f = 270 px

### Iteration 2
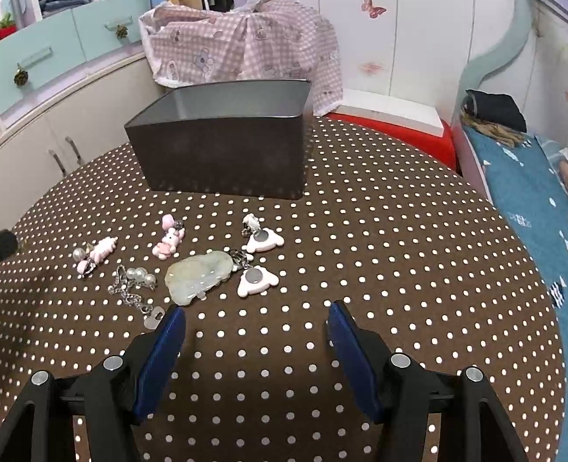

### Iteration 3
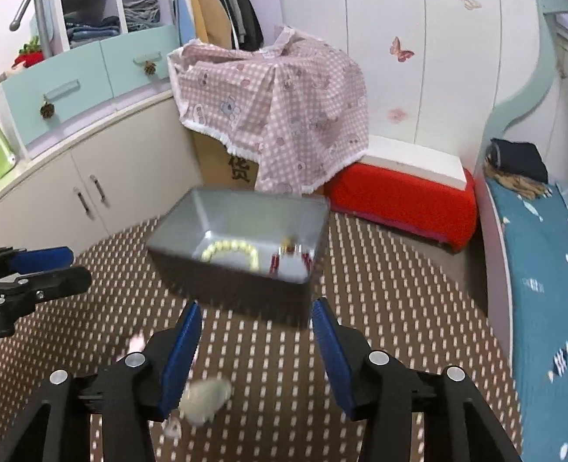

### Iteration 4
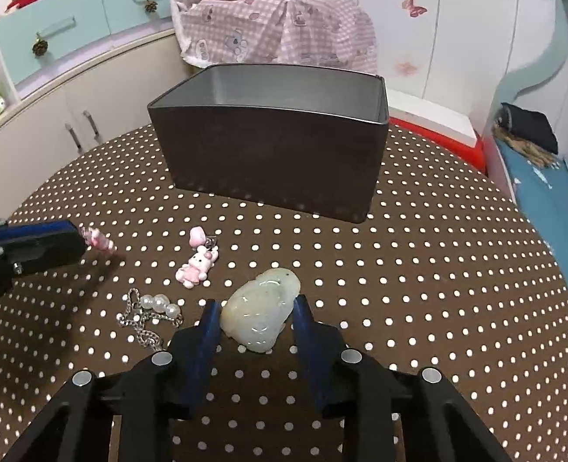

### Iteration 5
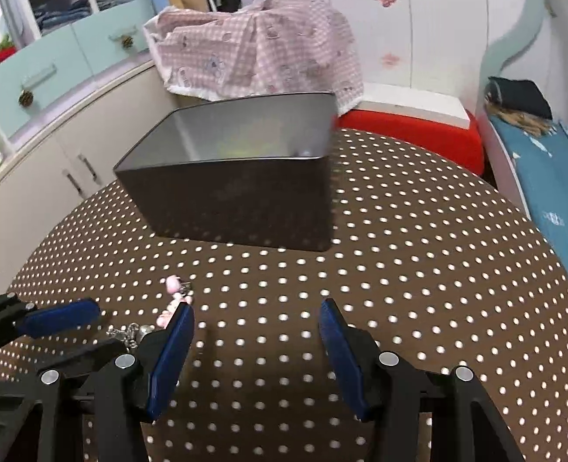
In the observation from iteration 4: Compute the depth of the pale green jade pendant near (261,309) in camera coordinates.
11.5 centimetres
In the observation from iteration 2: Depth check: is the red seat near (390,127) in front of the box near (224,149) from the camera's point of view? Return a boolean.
false
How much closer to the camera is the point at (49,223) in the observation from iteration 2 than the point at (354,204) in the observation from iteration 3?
110.8 centimetres
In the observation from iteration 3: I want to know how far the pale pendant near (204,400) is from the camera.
16.0 centimetres
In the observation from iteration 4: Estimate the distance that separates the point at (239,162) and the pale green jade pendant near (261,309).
8.7 centimetres
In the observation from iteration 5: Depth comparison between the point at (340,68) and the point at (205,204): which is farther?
the point at (340,68)
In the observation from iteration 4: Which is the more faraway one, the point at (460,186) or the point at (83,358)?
the point at (460,186)
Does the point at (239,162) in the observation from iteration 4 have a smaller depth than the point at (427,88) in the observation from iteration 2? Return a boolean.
true
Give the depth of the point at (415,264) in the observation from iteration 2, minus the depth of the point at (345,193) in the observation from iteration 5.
-3.9 centimetres
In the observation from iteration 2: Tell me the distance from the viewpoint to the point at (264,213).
19.8 centimetres
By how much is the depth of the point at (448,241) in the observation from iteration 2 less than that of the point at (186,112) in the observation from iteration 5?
3.6 centimetres
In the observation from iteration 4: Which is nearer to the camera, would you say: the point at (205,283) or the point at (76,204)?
the point at (205,283)
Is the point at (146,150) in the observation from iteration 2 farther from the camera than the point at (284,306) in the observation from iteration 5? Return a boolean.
true
